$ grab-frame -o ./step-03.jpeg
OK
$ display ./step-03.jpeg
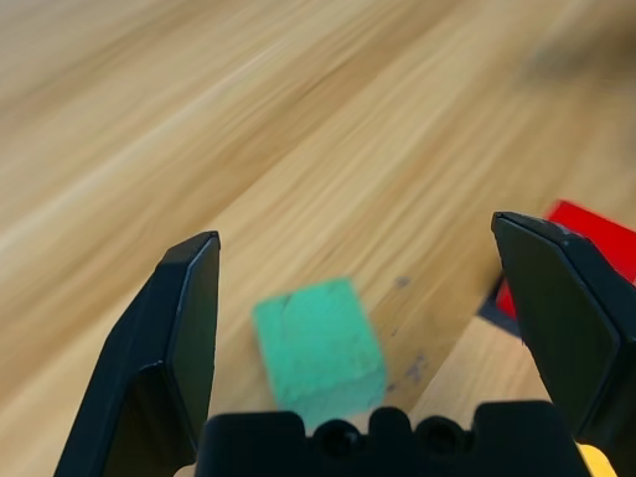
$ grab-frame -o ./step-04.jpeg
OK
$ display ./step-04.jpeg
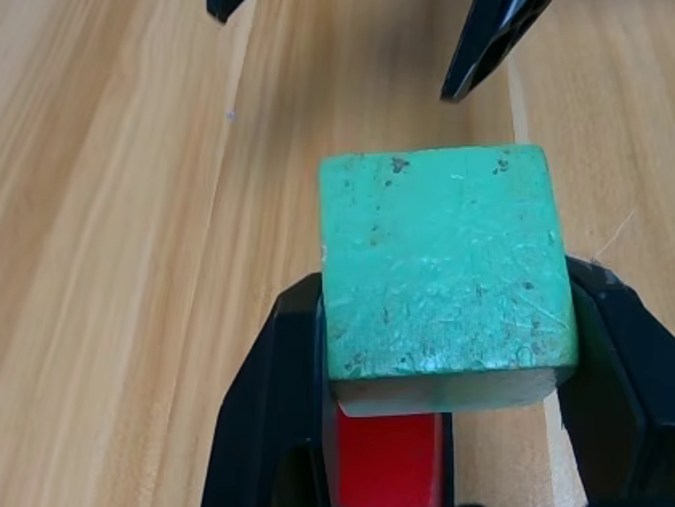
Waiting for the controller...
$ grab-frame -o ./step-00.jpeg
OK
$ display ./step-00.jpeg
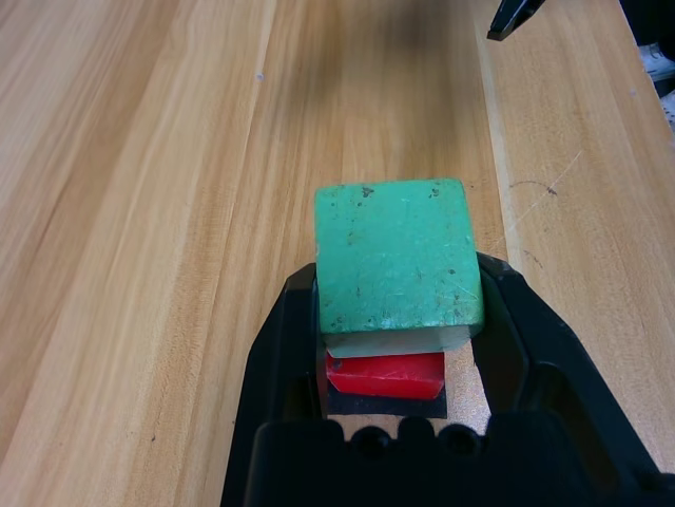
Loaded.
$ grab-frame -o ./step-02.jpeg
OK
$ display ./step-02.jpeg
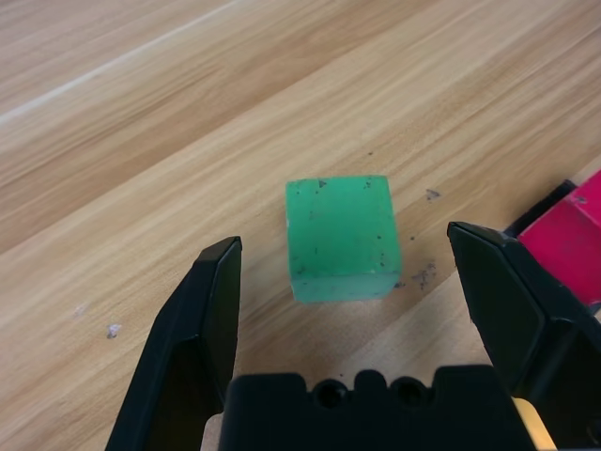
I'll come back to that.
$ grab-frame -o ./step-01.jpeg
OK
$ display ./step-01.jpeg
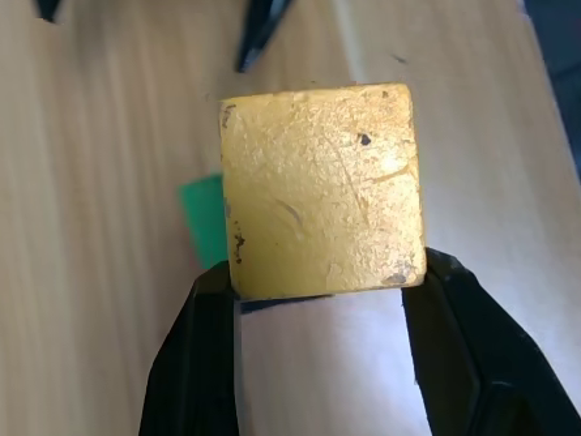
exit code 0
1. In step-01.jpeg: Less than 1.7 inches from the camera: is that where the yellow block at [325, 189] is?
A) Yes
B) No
B
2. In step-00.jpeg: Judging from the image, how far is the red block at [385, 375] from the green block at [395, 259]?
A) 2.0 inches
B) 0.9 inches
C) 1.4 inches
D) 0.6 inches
A
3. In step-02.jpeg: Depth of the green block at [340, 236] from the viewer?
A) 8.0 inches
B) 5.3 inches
B
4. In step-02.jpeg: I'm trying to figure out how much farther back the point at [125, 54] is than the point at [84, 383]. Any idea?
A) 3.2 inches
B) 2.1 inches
A
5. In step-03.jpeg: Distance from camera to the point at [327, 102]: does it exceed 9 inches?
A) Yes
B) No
A
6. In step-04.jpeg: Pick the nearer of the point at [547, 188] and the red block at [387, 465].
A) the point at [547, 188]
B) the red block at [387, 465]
A
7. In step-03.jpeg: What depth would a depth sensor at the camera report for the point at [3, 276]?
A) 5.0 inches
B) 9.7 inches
B
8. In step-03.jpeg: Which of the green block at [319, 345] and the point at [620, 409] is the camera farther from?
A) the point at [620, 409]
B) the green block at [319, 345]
B
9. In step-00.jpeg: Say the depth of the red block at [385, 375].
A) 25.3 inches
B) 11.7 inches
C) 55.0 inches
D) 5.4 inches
D
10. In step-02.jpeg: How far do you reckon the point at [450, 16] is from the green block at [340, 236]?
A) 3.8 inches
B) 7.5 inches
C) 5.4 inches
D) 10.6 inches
B
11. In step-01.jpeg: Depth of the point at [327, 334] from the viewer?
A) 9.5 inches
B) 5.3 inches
A
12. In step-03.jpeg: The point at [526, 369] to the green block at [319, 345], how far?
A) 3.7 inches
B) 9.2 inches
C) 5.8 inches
A
